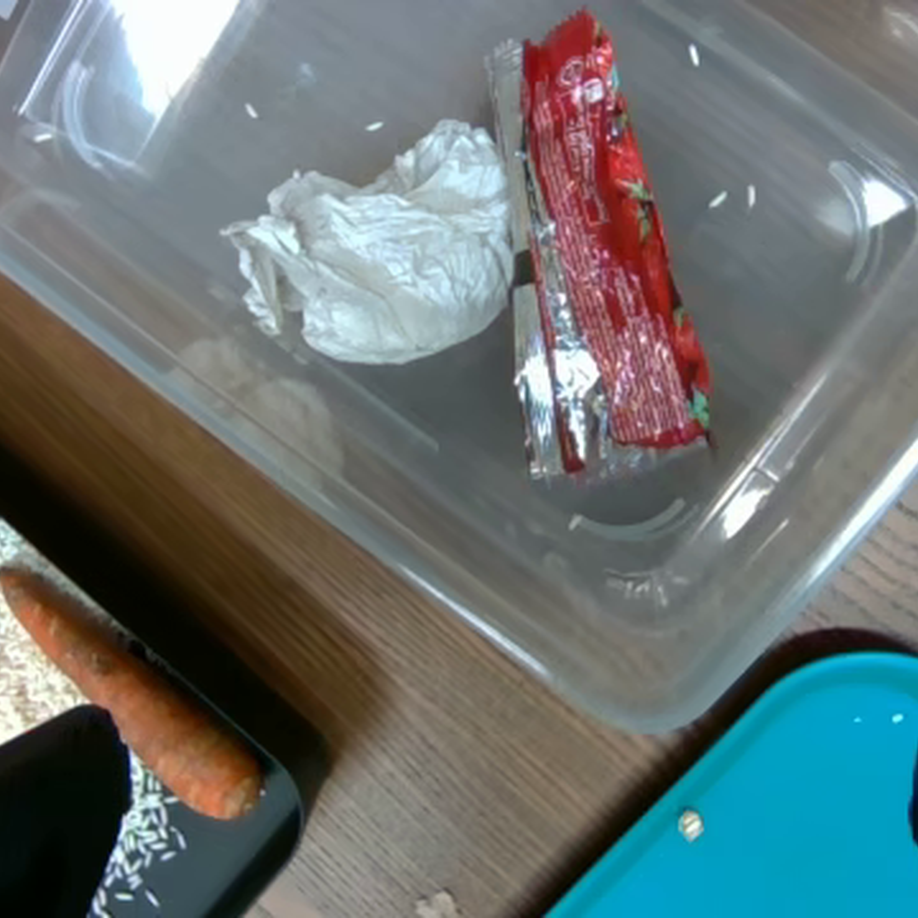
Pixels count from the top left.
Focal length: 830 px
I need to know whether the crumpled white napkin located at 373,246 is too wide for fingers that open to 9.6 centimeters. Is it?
No.
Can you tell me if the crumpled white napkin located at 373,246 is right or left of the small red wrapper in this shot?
Left.
